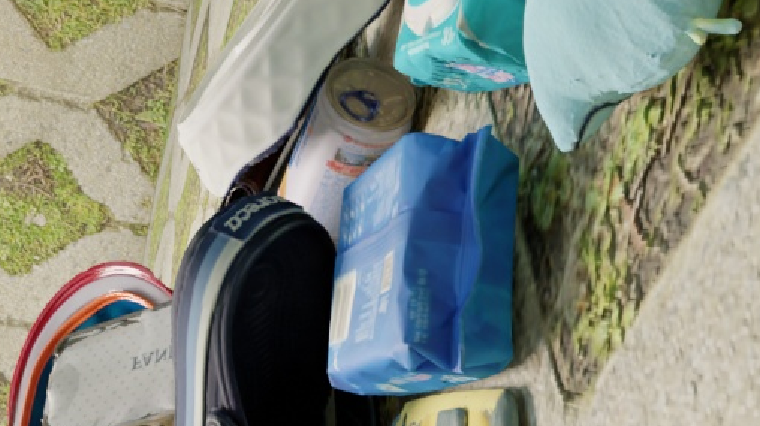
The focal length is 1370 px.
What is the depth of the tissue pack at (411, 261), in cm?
54.9
